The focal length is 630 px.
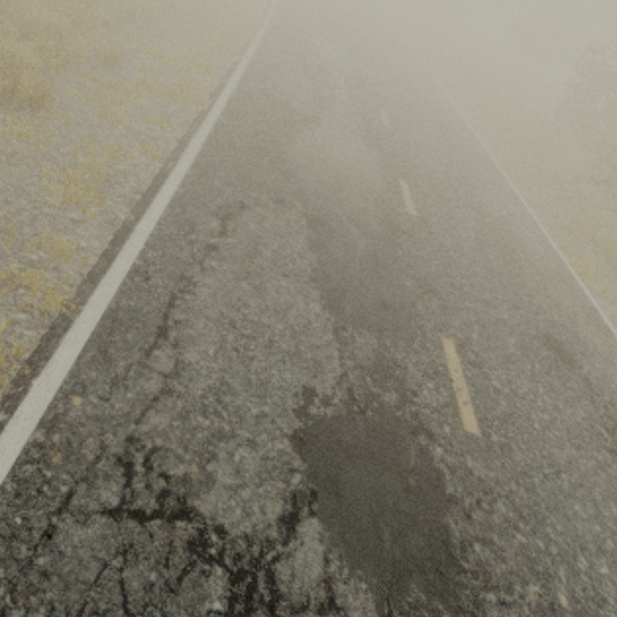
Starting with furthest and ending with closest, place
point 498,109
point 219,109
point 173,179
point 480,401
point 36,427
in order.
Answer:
point 498,109 > point 219,109 > point 173,179 > point 480,401 > point 36,427

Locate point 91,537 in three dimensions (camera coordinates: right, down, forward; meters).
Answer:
(-1.26, 1.30, 3.73)

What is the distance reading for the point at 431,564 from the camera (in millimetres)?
4660

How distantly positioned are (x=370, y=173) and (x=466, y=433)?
20.2ft

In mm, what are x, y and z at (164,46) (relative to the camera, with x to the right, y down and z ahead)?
(-3153, -5735, 12984)

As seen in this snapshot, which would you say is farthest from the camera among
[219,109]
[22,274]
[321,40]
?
[321,40]

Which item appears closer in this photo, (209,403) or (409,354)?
(209,403)

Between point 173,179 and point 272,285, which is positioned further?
point 173,179

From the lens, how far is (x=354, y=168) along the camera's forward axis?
1101 centimetres

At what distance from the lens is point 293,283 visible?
22.7ft

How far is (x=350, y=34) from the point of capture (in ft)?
80.6

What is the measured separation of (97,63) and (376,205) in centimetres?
544

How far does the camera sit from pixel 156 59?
11945 mm

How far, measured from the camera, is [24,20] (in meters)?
9.56

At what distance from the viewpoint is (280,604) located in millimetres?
3912

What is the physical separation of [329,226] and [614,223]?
34.3ft

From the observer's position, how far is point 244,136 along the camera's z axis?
10.1m

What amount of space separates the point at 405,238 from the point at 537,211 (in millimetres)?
7301

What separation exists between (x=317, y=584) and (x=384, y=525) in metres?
0.81

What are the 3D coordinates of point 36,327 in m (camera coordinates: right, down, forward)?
(-2.20, 0.13, 4.99)

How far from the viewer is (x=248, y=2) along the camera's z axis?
2208cm

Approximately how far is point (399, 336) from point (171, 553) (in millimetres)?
3776
